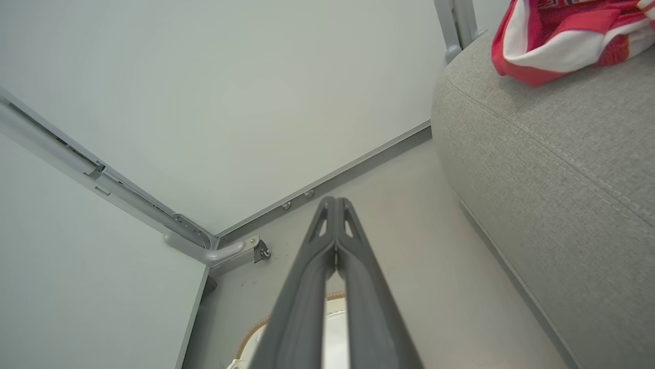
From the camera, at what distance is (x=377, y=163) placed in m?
0.833

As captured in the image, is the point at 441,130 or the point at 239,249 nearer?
the point at 441,130

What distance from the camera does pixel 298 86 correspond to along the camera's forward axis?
627 mm

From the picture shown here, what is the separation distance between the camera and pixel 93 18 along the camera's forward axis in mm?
494

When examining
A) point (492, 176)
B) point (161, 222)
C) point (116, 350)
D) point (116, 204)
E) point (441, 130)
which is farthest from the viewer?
point (161, 222)

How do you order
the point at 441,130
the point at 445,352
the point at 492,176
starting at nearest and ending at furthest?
the point at 492,176, the point at 441,130, the point at 445,352

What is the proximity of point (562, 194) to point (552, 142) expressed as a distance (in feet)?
0.147

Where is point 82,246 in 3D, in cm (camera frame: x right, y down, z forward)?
(-55.7, 14.3, 54.7)

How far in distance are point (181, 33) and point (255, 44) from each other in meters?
0.159

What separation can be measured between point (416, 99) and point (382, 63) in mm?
139

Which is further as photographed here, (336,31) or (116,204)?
(116,204)

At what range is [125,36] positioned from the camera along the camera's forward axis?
52.3 cm

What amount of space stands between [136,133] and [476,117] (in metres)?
0.788

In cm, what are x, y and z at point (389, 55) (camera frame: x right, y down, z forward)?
(15.1, -30.9, 59.8)

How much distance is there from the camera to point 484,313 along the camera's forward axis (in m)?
0.422

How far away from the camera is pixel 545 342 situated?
35.7cm

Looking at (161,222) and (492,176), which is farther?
(161,222)

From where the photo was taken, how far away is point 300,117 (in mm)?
678

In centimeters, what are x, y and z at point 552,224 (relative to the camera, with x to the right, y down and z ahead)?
(19.2, 3.5, 20.6)

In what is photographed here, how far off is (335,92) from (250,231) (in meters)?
0.627

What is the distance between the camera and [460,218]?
0.554m

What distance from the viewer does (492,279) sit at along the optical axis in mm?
447

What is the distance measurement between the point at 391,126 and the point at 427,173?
0.166m
